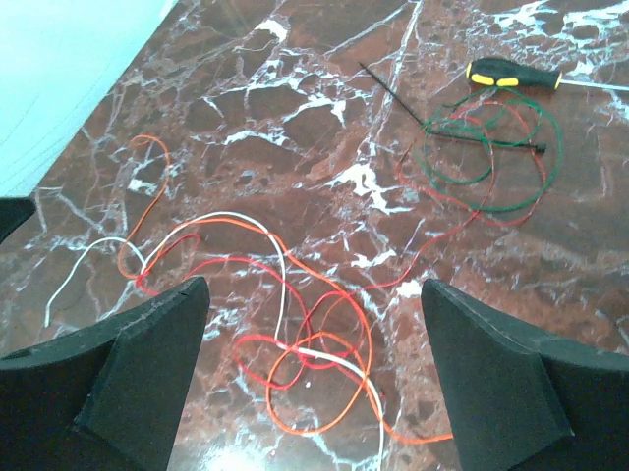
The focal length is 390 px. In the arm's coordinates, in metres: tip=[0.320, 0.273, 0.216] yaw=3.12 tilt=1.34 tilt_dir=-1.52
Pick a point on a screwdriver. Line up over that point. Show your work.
Screwdriver: at (487, 71)
Spot straight below the gripper: (385, 360)
Gap right in the picture ≈ 0.125 m
Gap up in the picture ≈ 0.261 m
Picture right, in the arm's axes = (cos(yaw), sin(yaw)) = (cos(3.12), sin(3.12)) = (-1.000, 0.022)
Picture up, in the arm's axes = (-sin(yaw), cos(yaw)) = (-0.022, -1.000)
Move = gap right · picture right + gap up · picture up = 0.125 · (-1.000, 0.022) + 0.261 · (-0.022, -1.000) = (-0.131, -0.258) m
Target = tip + move = (0.320, 0.273) + (-0.131, -0.258) = (0.189, 0.015) m
Distance to move = √((-0.131)² + (-0.258)²) = 0.289 m
Lined up to begin with (within 0.02 m)? 0.289 ≥ 0.02, so no
